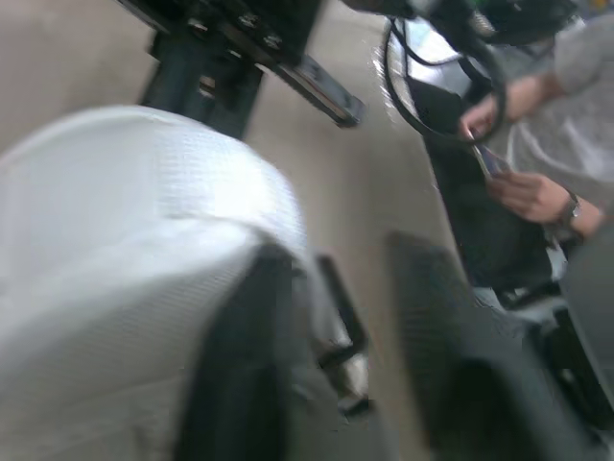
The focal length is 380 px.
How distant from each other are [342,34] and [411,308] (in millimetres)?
256

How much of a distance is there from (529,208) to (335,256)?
2.083ft

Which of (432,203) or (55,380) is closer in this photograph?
(55,380)

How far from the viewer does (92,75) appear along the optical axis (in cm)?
18.4

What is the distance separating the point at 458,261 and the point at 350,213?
76 mm

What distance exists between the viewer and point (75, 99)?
0.564ft

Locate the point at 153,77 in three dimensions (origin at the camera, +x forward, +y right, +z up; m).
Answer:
(0.117, -0.048, 0.047)

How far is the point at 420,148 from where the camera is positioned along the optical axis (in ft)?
0.928

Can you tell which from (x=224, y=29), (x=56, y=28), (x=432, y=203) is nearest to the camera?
(x=224, y=29)

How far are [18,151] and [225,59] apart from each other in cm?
6.9

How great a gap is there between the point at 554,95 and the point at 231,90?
34.81 inches

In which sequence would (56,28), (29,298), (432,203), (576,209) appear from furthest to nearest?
(576,209), (432,203), (56,28), (29,298)

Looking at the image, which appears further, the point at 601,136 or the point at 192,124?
the point at 601,136

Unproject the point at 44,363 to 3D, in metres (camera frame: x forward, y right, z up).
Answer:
(0.085, -0.060, -0.031)

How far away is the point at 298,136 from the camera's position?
0.747ft

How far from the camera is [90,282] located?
0.086 metres

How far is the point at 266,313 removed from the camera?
0.070m

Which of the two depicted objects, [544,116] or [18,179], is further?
[544,116]

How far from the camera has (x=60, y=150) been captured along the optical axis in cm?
9.9

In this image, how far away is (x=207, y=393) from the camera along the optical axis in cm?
6.5

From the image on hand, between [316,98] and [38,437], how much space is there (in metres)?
0.139

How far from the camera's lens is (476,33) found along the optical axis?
119 millimetres

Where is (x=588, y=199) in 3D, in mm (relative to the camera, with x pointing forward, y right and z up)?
(733, 545, 58)
